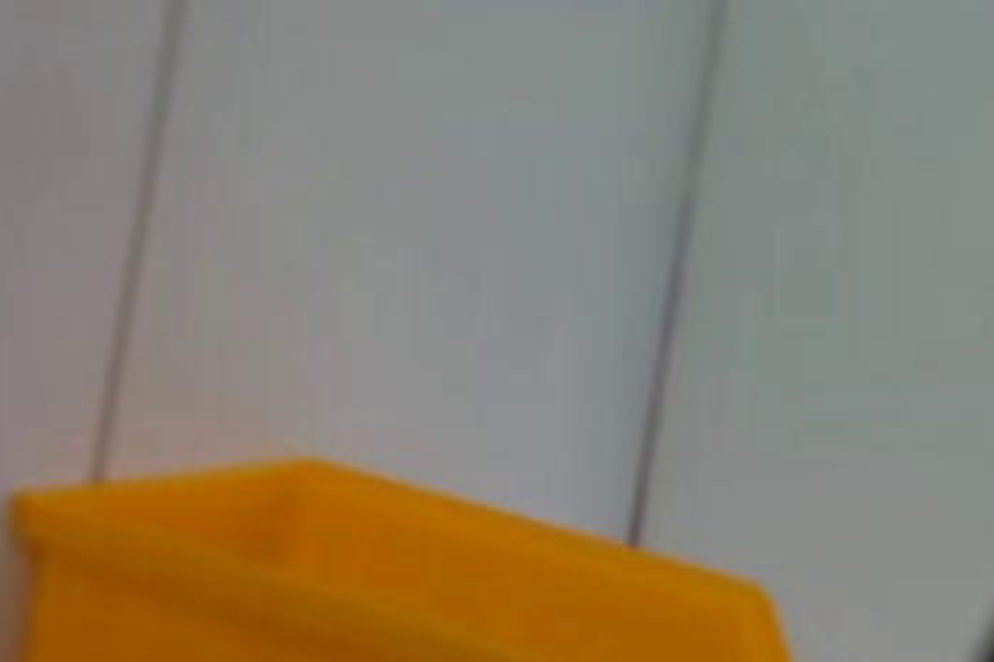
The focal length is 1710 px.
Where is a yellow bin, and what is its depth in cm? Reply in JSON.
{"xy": [437, 640], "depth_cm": 43.6}
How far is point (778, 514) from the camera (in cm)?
86.7
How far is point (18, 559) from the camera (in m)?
0.51
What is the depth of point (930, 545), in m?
0.83
